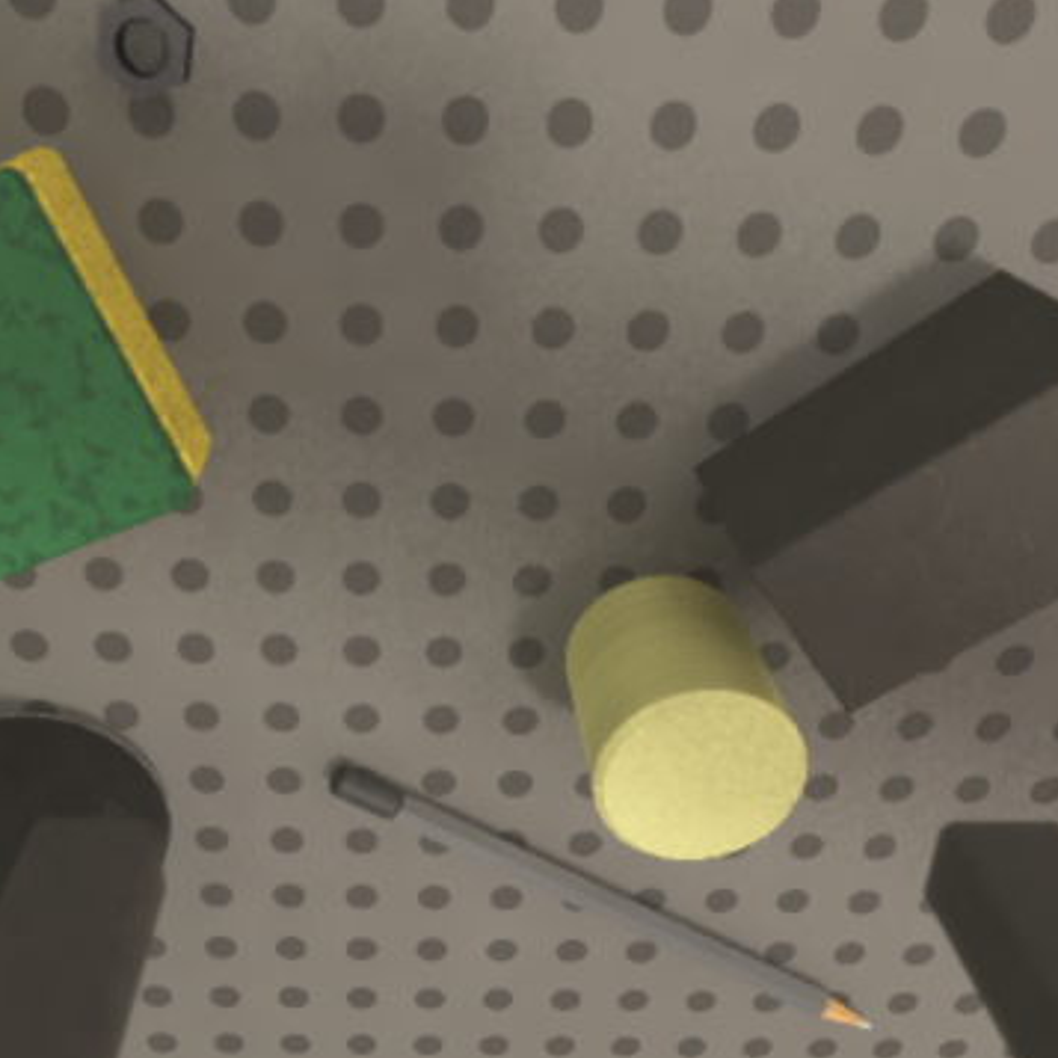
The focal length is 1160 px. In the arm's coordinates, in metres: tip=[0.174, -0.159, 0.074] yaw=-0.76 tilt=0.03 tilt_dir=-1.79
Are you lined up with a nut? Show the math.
Nut: pixel (120, 60)
Going straight down, the gripper lands at: (470, 369)
Gap right in the picture ≈ -0.055 m
Gap up in the picture ≈ 0.050 m
Picture right, in the arm's axes = (cos(yaw), sin(yaw)) = (cos(-0.76), sin(-0.76)) = (0.725, -0.689)
Picture up, in the arm's axes = (-sin(yaw), cos(yaw)) = (0.689, 0.725)
Move = gap right × picture right + gap up × picture up = -0.055 × (0.725, -0.689) + 0.050 × (0.689, 0.725) = (-0.005, 0.074) m
Target = tip + move = (0.174, -0.159) + (-0.005, 0.074) = (0.169, -0.085) m
Distance to move = √((-0.005)² + 0.074²) = 0.074 m
Lined up (within 0.02 m)? 0.074 ≥ 0.02, so no
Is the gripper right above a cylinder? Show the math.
Cylinder: pixel (680, 721)
Going straight down, the gripper lands at: (470, 369)
Gap right in the picture ≈ 0.033 m
Gap up in the picture ≈ -0.046 m
Picture right, in the arm's axes = (cos(yaw), sin(yaw)) = (cos(-0.76), sin(-0.76)) = (0.725, -0.689)
Picture up, in the arm's axes = (-sin(yaw), cos(yaw)) = (0.689, 0.725)
Move = gap right × picture right + gap up × picture up = 0.033 × (0.725, -0.689) + (-0.046) × (0.689, 0.725) = (-0.008, -0.056) m
Target = tip + move = (0.174, -0.159) + (-0.008, -0.056) = (0.166, -0.215) m
Distance to move = √((-0.008)² + (-0.056)²) = 0.057 m
Lined up (within 0.02 m)? 0.057 ≥ 0.02, so no
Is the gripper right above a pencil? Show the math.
Pencil: pixel (582, 893)
Going straight down, the gripper lands at: (470, 369)
Gap right in the picture ≈ 0.026 m
Gap up in the picture ≈ -0.117 m
Picture right, in the arm's axes = (cos(yaw), sin(yaw)) = (cos(-0.76), sin(-0.76)) = (0.725, -0.689)
Picture up, in the arm's axes = (-sin(yaw), cos(yaw)) = (0.689, 0.725)
Move = gap right × picture right + gap up × picture up = 0.026 × (0.725, -0.689) + (-0.117) × (0.689, 0.725) = (-0.062, -0.103) m
Target = tip + move = (0.174, -0.159) + (-0.062, -0.103) = (0.112, -0.262) m
Distance to move = √((-0.062)² + (-0.103)²) = 0.120 m
Lined up (within 0.02 m)? 0.120 ≥ 0.02, so no
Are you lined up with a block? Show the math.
Block: pixel (952, 484)
Going straight down, the gripper lands at: (470, 369)
Gap right in the picture ≈ 0.069 m
Gap up in the picture ≈ -0.005 m
Picture right, in the arm's axes = (cos(yaw), sin(yaw)) = (cos(-0.76), sin(-0.76)) = (0.725, -0.689)
Picture up, in the arm's axes = (-sin(yaw), cos(yaw)) = (0.689, 0.725)
Move = gap right × picture right + gap up × picture up = 0.069 × (0.725, -0.689) + (-0.005) × (0.689, 0.725) = (0.047, -0.051) m
Target = tip + move = (0.174, -0.159) + (0.047, -0.051) = (0.221, -0.210) m
Distance to move = √(0.047² + (-0.051)²) = 0.069 m
Lined up (within 0.02 m)? 0.069 ≥ 0.02, so no
